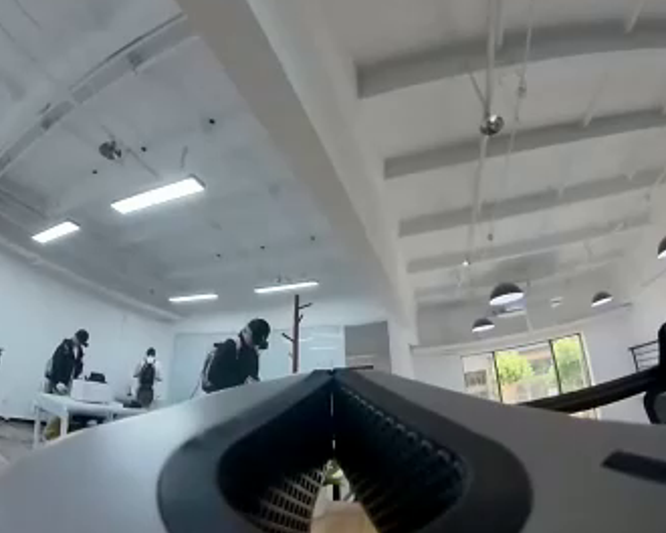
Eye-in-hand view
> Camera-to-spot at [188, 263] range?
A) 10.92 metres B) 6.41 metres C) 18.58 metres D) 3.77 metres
B
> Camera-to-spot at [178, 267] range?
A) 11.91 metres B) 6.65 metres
B
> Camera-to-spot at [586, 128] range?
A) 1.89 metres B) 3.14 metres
B
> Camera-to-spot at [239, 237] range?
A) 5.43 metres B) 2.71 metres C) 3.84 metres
A
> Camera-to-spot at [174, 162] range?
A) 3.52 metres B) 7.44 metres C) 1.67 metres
A
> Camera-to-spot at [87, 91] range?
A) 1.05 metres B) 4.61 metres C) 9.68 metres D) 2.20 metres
D
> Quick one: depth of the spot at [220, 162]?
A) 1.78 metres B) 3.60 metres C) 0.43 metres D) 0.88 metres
B
